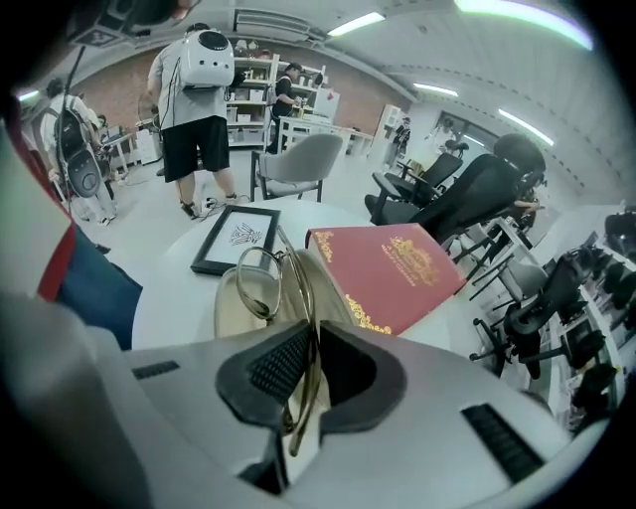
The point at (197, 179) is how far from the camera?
In camera coordinates, the point at (197, 179) has a depth of 158.0 centimeters.

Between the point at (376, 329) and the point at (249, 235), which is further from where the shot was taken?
Seen from the camera, of the point at (249, 235) and the point at (376, 329) the further one is the point at (249, 235).

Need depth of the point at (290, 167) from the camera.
As far as I can tell, the point at (290, 167) is 67.8 centimeters from the camera.

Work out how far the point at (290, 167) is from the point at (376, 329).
In the real scene, the point at (290, 167) and the point at (376, 329) are separated by 74.9 centimeters, point to point.

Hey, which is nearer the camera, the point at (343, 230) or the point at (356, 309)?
Measured from the camera, the closer of the point at (343, 230) and the point at (356, 309) is the point at (356, 309).

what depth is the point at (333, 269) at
The camera is separated from the point at (333, 269) by 17.4 centimeters.

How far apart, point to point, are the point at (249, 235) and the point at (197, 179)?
The direct distance between the point at (249, 235) and the point at (197, 179) works out to 219.2 centimeters.

